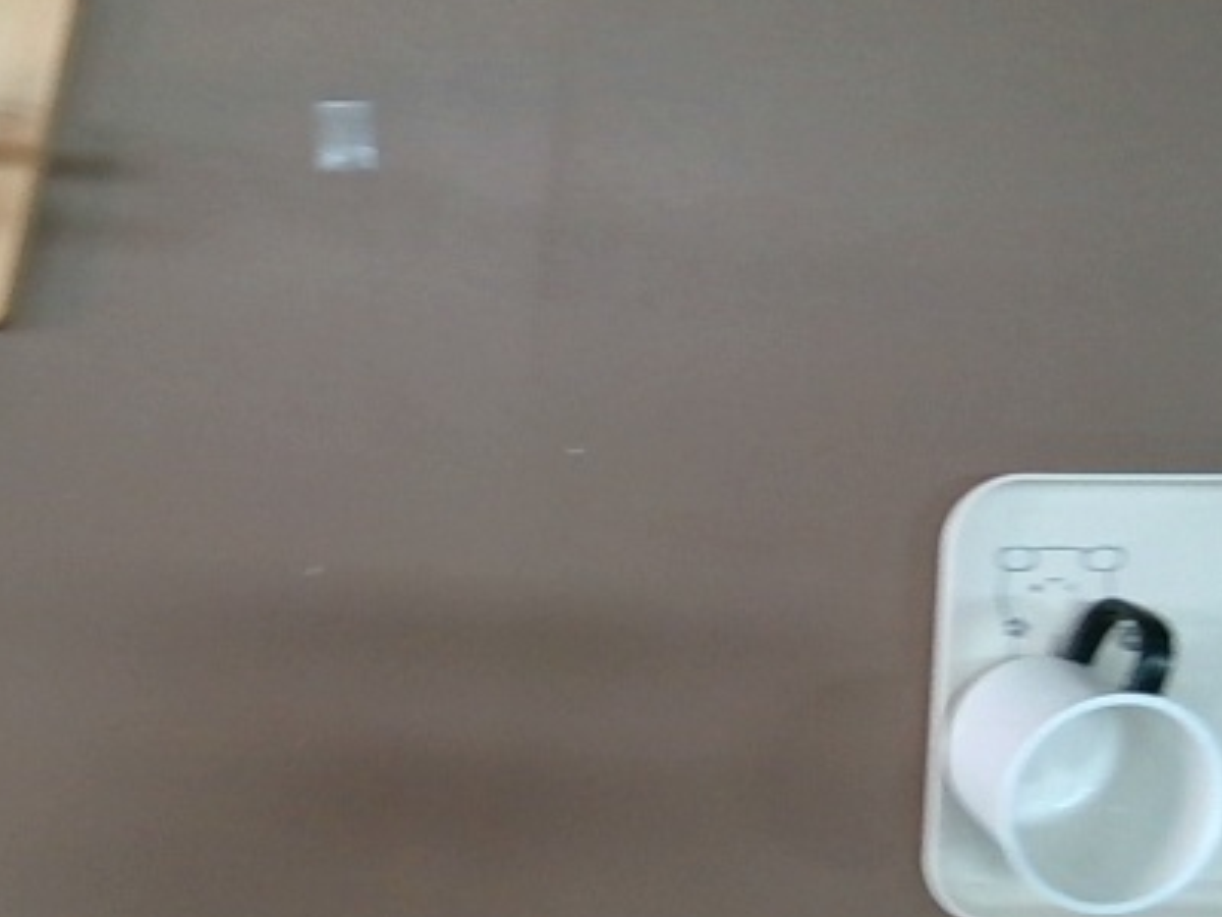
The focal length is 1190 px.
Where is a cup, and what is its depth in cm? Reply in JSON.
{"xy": [1101, 784], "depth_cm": 56.9}
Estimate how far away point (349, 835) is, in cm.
57.1
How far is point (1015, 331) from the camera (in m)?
0.538
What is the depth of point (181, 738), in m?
0.564
